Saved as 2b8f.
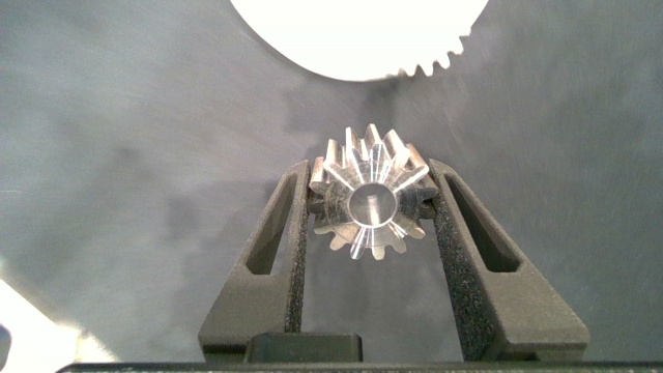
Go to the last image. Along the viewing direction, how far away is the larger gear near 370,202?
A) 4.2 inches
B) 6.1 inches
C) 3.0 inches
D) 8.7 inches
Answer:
A
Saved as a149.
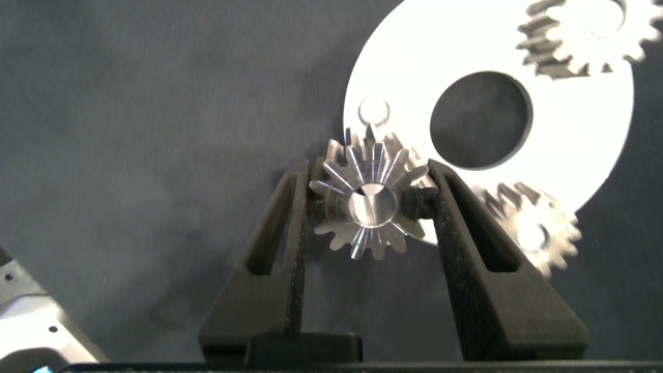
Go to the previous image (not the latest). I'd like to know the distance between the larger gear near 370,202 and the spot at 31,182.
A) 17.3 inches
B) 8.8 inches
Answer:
B
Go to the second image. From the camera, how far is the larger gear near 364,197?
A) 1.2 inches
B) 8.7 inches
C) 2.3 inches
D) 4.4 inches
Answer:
D
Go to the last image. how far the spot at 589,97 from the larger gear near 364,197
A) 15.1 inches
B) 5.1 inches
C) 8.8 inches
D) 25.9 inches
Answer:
B
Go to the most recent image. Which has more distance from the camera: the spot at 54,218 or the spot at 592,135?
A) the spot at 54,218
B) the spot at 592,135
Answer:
A
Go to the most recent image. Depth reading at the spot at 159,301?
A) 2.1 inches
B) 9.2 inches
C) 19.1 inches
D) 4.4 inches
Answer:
B
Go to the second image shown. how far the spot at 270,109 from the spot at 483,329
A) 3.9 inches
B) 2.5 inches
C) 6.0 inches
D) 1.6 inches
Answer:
C
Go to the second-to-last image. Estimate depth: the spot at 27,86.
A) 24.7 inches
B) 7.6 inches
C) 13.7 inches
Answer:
B
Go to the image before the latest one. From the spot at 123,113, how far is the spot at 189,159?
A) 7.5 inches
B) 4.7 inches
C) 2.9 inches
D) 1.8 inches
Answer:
D
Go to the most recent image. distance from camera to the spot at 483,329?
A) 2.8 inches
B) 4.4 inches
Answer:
A
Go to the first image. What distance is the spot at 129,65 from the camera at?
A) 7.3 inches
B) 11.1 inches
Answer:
A
